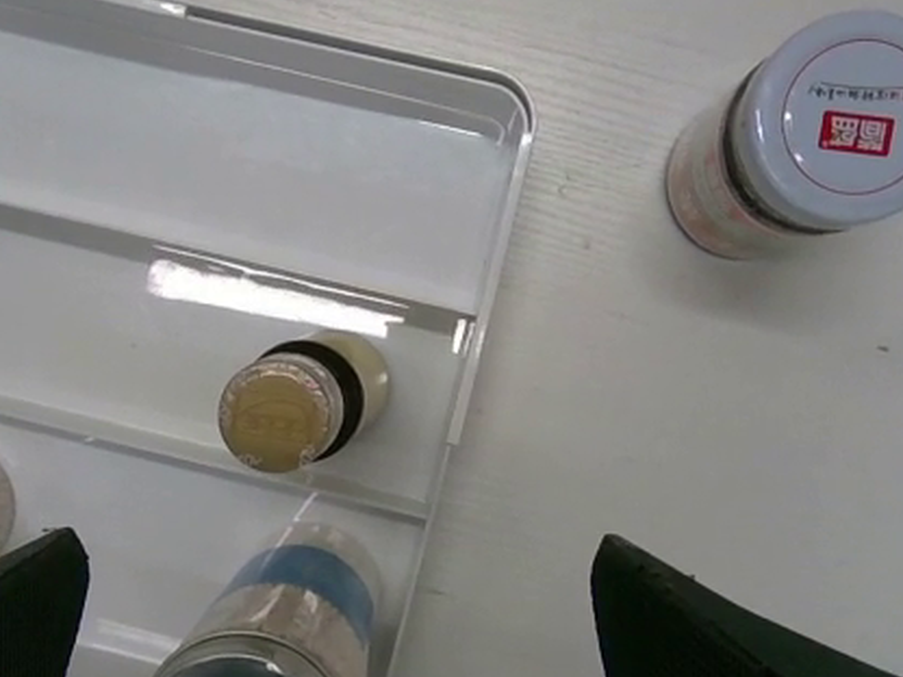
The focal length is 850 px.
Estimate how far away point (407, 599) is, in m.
0.362
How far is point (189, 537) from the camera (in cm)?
36.8
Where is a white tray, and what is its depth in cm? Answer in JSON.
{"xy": [83, 194], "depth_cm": 35.2}
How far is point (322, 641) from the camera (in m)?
0.244
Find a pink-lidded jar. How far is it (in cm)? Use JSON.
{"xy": [836, 131], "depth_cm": 24.8}
